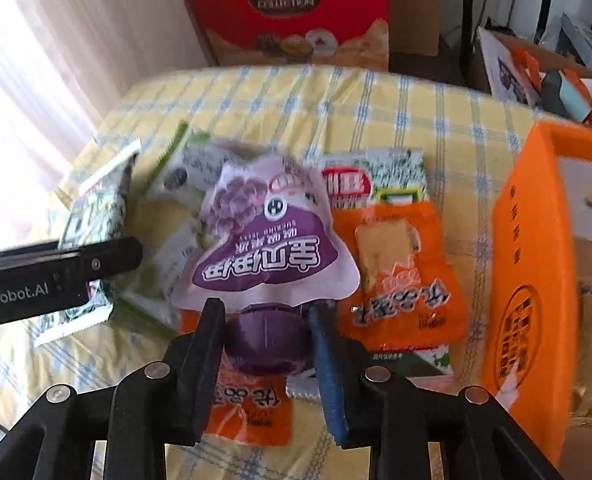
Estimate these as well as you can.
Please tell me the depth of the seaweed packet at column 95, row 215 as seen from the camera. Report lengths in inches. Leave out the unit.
7.1
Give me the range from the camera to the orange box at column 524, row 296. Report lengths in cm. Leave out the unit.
11.0
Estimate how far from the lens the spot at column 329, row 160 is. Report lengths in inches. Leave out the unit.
8.0
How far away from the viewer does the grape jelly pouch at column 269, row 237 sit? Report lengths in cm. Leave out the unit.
15.4
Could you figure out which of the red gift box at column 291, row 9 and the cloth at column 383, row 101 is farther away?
red gift box
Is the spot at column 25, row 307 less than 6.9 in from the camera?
yep
